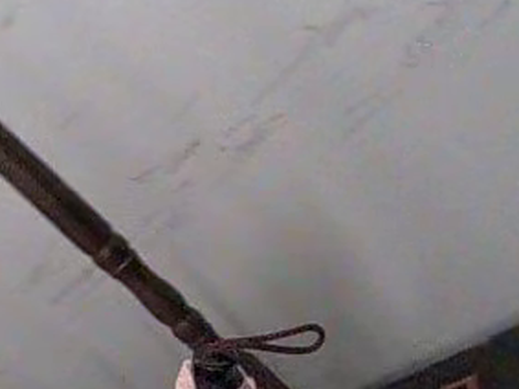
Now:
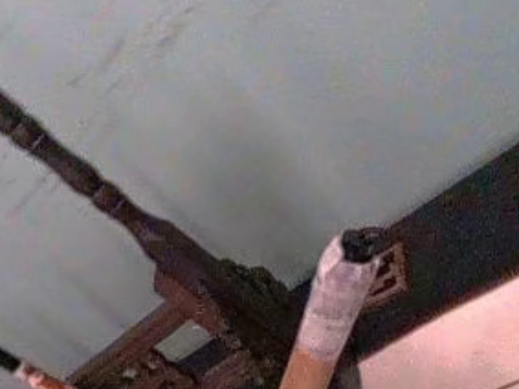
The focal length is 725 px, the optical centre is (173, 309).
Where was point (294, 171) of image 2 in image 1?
[363, 287]
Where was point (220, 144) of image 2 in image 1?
[289, 253]
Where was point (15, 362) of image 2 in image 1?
out of view
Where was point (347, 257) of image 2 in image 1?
moved
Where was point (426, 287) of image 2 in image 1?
out of view
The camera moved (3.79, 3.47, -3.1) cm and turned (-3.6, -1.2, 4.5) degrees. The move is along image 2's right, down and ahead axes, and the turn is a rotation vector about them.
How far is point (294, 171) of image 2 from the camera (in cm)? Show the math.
Match in image 1: (363, 287)
Lens distortion: small
Without the rotation = (363, 287) rotated by (3.6, 1.2, -4.5) degrees = (376, 225)
Parallax in x = 376 - 294 = 82 px
Pixels from centre = 376 - 173 = 203 px
Depth = (focal length * move right - pixels from centre * move ahead) / parallax = (725 * 3.79 - 203 * (-3.1)) / 82 = (2747.75 - (-629.3)) / 82 = 3377.05 / 82 = 41.2 cm
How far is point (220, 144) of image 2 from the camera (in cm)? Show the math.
Match in image 1: (289, 253)
Lens distortion: small
Without the rotation = (289, 253) rotated by (3.6, 1.2, -4.5) degrees = (299, 197)
Parallax in x = 299 - 220 = 79 px
Pixels from centre = 299 - 173 = 126 px
Depth = (focal length * move right - pixels from centre * move ahead) / parallax = (725 * 3.79 - 126 * (-3.1)) / 79 = (2747.75 - (-390.6)) / 79 = 3138.35 / 79 = 39.7 cm
